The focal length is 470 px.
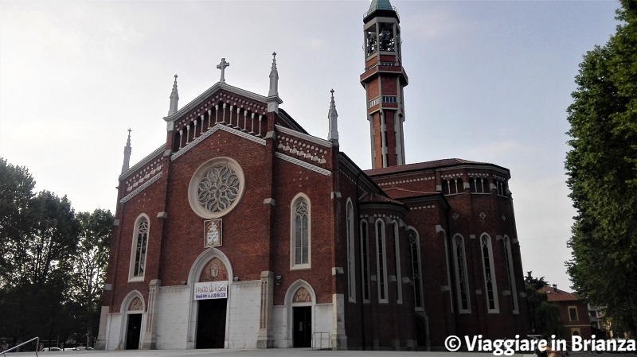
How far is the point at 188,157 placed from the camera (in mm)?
31594

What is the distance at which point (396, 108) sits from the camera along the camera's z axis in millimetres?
54969

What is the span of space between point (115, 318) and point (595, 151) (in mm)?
28233

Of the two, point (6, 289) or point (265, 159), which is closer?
point (265, 159)

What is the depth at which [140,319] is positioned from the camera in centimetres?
2942

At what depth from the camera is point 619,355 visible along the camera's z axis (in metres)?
26.2

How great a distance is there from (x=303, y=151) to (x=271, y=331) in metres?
10.4

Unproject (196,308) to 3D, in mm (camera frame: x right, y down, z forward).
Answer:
(-7282, 7733, 28016)

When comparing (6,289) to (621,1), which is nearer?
(621,1)

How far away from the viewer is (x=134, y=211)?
3228cm

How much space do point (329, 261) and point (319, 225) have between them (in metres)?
2.16

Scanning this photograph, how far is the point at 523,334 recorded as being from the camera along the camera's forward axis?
34781 millimetres

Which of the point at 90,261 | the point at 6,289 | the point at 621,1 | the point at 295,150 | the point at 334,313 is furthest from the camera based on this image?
the point at 90,261

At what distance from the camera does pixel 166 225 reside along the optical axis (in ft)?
100

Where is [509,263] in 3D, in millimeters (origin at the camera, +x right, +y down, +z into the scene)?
(15032, 6716, 37062)

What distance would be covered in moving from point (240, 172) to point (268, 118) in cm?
379

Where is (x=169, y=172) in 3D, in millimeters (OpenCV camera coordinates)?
(-10066, -376, 31703)

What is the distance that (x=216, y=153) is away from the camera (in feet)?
101

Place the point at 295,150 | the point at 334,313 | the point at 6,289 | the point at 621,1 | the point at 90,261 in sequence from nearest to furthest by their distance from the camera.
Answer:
the point at 621,1
the point at 334,313
the point at 295,150
the point at 6,289
the point at 90,261

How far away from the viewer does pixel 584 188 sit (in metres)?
21.3

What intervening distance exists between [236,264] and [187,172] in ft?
25.1

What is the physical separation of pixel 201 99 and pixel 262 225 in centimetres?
1057

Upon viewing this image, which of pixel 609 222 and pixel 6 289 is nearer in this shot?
pixel 609 222
